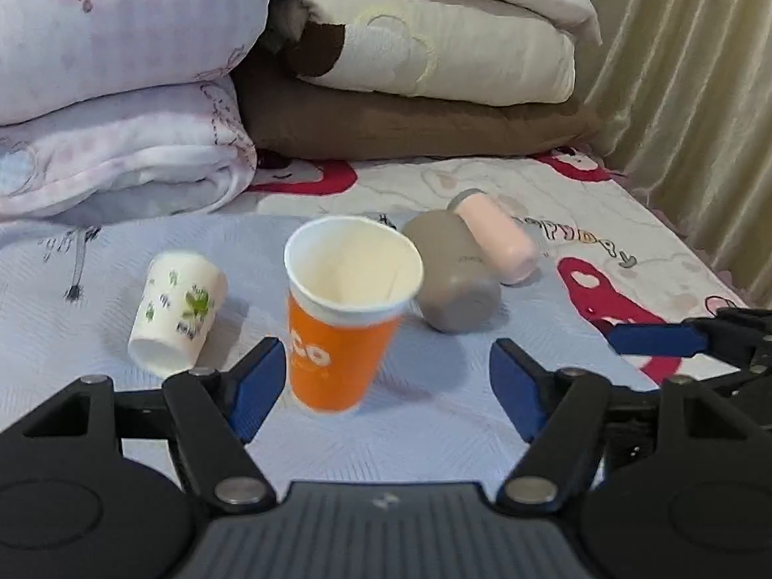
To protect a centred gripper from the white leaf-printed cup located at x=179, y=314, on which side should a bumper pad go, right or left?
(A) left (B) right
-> (A)
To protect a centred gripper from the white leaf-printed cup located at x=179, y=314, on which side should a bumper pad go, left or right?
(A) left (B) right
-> (A)
